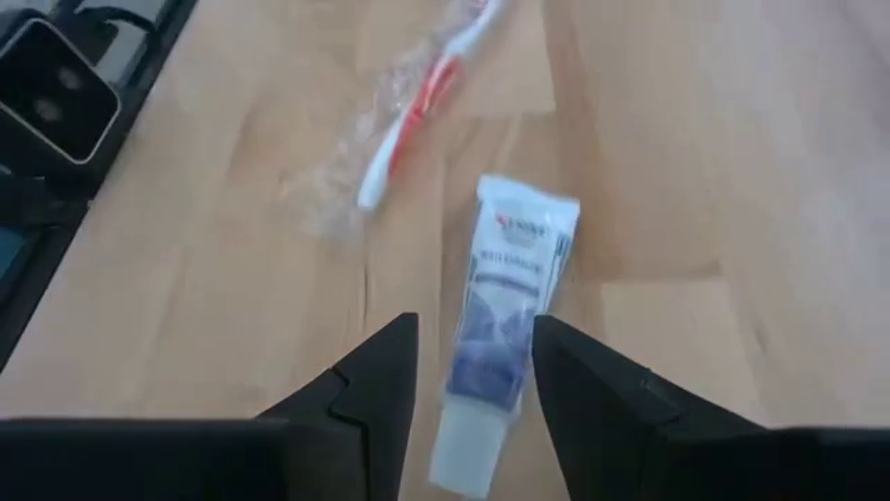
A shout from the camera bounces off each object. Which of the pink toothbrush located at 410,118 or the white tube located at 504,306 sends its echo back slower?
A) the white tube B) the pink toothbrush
B
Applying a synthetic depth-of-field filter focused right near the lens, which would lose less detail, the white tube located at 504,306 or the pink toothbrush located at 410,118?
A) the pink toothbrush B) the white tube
B
